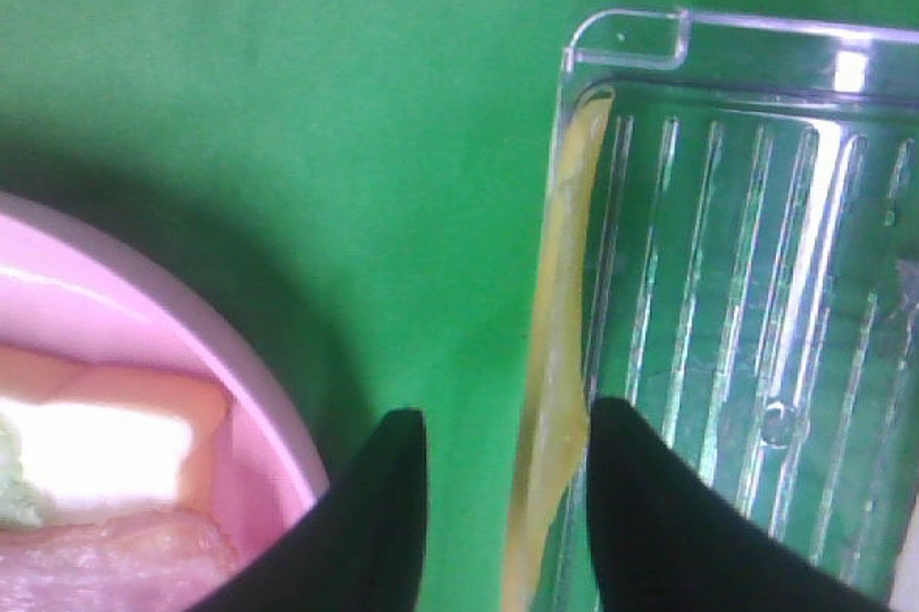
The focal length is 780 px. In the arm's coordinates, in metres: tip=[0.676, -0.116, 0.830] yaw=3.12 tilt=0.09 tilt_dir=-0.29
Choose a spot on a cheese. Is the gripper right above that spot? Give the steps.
Cheese: pixel (112, 441)
Spot straight below the gripper: (516, 269)
Error right in the picture ≈ -0.095 m
Error up in the picture ≈ -0.036 m
Picture right, in the arm's axes = (cos(yaw), sin(yaw)) = (cos(3.12), sin(3.12)) = (-1.000, 0.022)
Picture up, in the arm's axes = (-sin(yaw), cos(yaw)) = (-0.022, -1.000)
Move = error right × picture right + error up × picture up = -0.095 × (-1.000, 0.022) + (-0.036) × (-0.022, -1.000) = (0.096, 0.034) m
New position = tip + move = (0.676, -0.116) + (0.096, 0.034) = (0.772, -0.082) m
Length of the move = √(0.096² + 0.034²) = 0.102 m
Lined up (within 0.02 m)? 0.102 ≥ 0.02, so no
